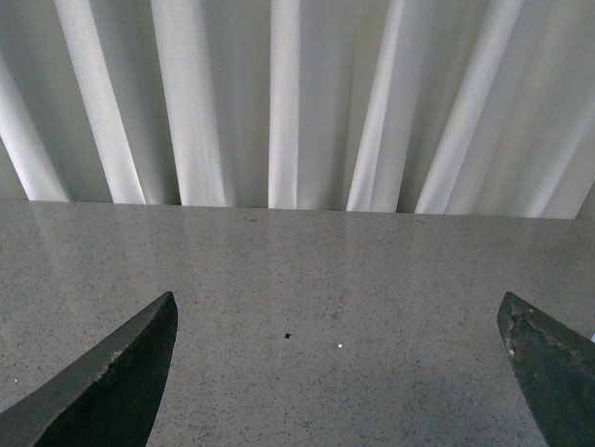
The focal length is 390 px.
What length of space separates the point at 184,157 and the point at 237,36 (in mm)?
199

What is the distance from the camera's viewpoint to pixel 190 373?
1.258 ft

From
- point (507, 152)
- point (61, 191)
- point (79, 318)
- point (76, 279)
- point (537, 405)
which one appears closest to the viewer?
point (537, 405)

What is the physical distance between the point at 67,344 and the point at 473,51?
0.61 m

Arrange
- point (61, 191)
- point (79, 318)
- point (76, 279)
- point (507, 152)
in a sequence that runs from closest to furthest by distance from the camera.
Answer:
point (79, 318)
point (76, 279)
point (507, 152)
point (61, 191)

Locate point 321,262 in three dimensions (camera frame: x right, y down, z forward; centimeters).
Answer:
(3.3, 5.5, 54.3)

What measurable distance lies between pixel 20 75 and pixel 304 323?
545mm

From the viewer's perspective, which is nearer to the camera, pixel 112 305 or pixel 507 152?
pixel 112 305

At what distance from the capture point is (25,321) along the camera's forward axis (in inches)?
17.16

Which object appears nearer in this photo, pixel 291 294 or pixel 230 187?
pixel 291 294

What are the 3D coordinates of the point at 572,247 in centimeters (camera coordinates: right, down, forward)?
(43.0, 3.7, 59.6)

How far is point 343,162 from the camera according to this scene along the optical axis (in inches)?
25.79

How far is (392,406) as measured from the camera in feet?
1.18

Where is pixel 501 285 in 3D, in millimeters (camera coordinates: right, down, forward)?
(274, 83, 512)

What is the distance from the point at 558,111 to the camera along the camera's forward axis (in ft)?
1.87

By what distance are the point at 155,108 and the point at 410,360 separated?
1.698 ft

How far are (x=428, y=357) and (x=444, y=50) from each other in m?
0.42

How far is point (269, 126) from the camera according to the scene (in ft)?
1.91

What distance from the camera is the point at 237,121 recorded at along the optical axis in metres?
0.61

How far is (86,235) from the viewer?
1.927 feet

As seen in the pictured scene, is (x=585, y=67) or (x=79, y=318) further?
(x=585, y=67)

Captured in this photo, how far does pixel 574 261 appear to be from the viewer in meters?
0.56

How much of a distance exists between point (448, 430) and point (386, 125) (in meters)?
0.40
